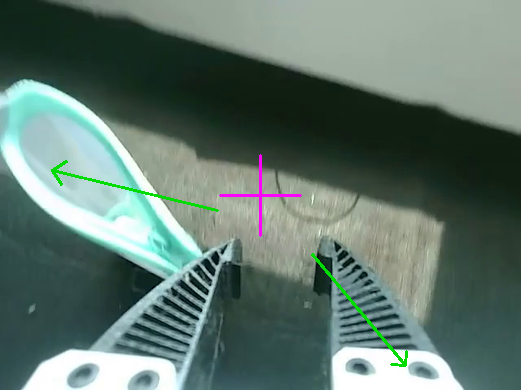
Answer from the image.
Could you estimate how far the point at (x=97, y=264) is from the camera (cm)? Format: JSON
{"answer_cm": 34.6}

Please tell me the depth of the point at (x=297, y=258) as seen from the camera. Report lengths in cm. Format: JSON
{"answer_cm": 37.9}

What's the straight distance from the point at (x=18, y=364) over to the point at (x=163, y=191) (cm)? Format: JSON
{"answer_cm": 20.1}

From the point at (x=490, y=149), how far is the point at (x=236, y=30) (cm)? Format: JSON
{"answer_cm": 33.1}

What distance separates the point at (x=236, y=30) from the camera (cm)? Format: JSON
{"answer_cm": 43.9}

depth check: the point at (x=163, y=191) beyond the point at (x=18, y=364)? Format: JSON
{"answer": true}

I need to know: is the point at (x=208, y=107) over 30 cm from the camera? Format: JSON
{"answer": true}

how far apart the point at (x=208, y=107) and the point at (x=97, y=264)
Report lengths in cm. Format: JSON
{"answer_cm": 22.3}

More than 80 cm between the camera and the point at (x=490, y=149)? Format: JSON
{"answer": false}

